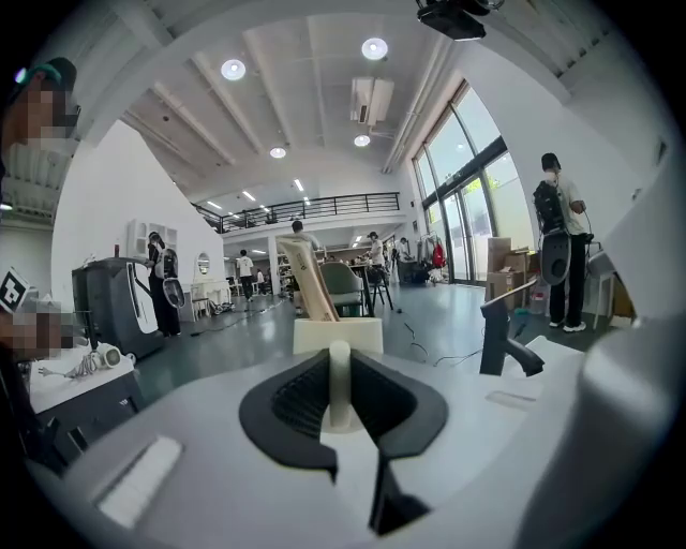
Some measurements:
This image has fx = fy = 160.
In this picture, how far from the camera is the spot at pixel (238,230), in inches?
about 240.3 inches

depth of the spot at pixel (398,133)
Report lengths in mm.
about 4294 millimeters

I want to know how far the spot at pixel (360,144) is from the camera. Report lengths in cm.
about 473.4 centimeters

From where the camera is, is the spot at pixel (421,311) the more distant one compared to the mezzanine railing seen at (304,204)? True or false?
false

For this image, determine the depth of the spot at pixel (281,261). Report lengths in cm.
about 682.1 centimeters

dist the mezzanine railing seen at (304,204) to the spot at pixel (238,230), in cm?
about 305.3 centimeters

